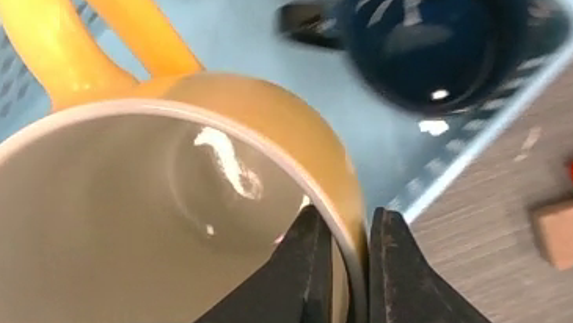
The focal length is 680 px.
distance between the cream-yellow mug at (87, 225) and the point at (44, 65) (millimeters): 53
the point at (292, 309) depth (millimeters): 86
the cream-yellow mug at (87, 225) camera range (millimeters): 170
dist the point at (554, 176) to the point at (255, 279) (millimeters): 318
